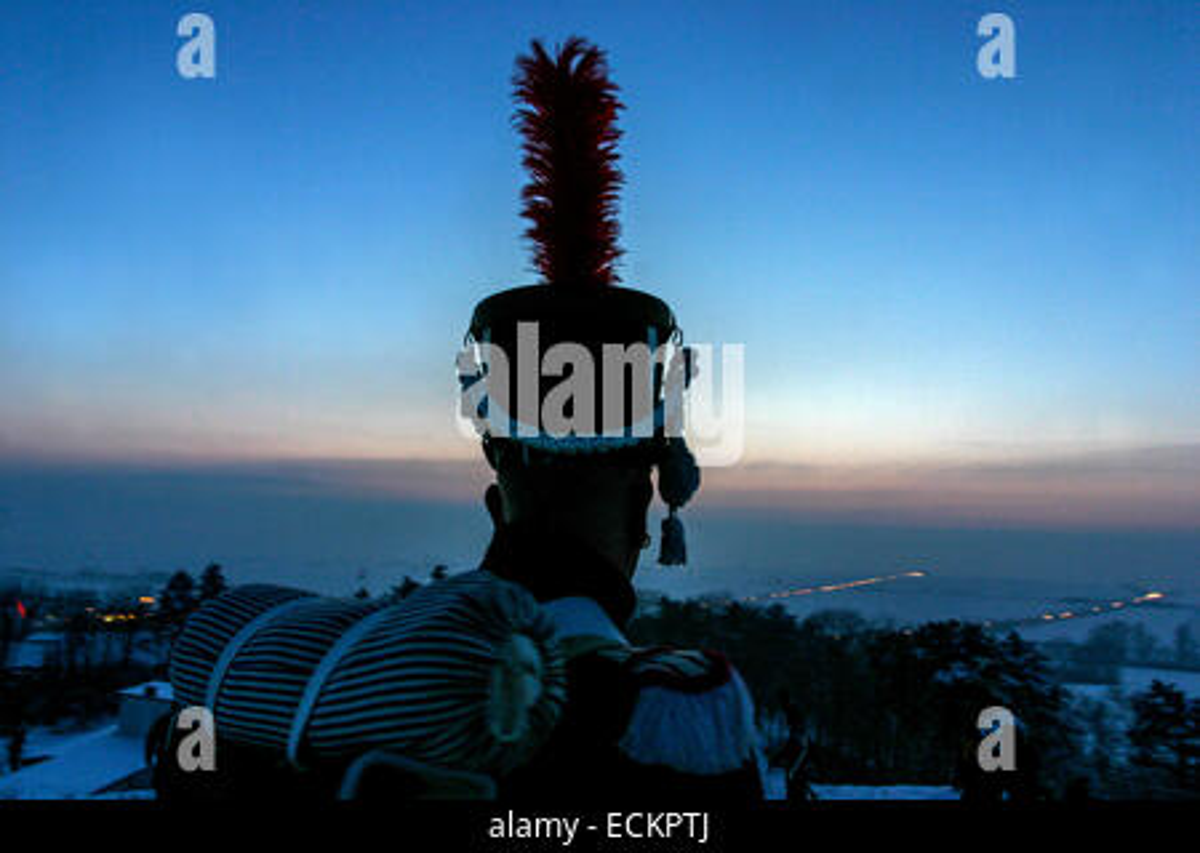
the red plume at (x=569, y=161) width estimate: 10.5 cm
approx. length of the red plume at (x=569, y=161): 27.3 cm
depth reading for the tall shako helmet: 88.4 cm
